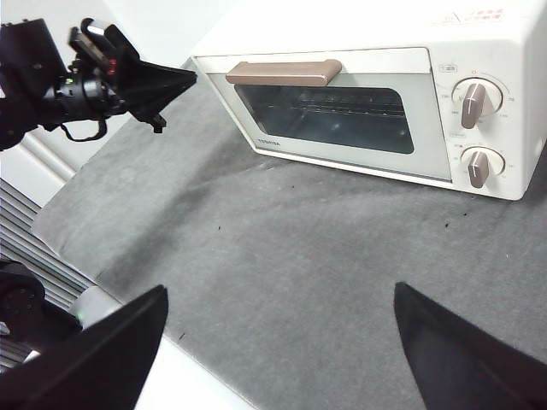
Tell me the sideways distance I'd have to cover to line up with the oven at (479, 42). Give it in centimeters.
The horizontal offset in the image from the tool tip to the oven at (479, 42) is 13.7 centimeters to the right.
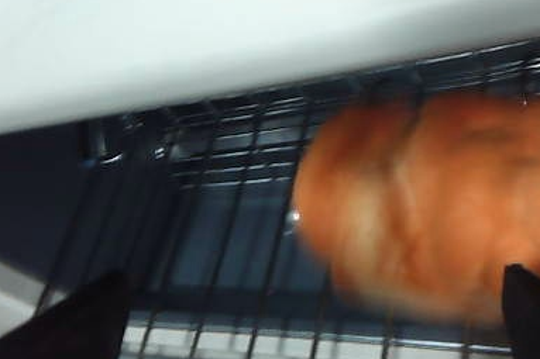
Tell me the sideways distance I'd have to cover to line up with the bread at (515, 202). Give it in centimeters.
The horizontal offset in the image from the tool tip to the bread at (515, 202) is 4.0 centimeters to the right.
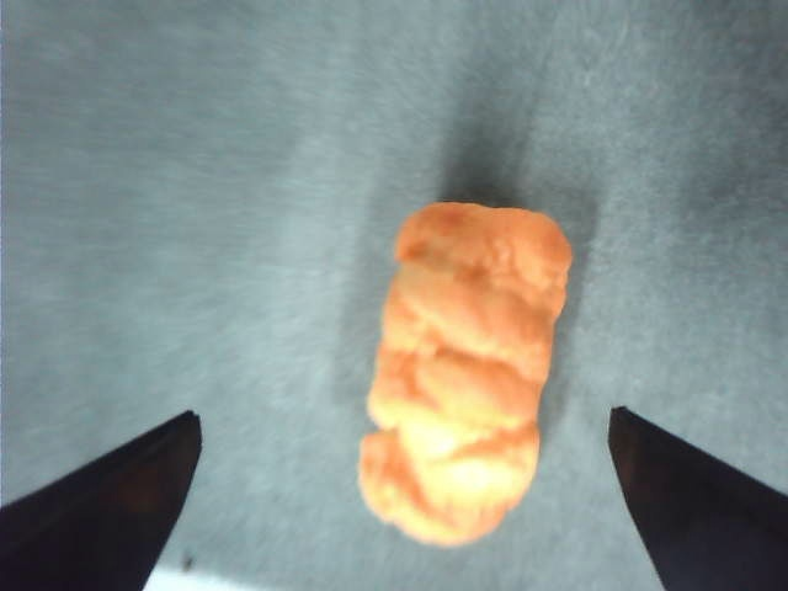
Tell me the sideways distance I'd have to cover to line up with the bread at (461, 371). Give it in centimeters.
The horizontal offset in the image from the tool tip to the bread at (461, 371) is 1.6 centimeters to the right.
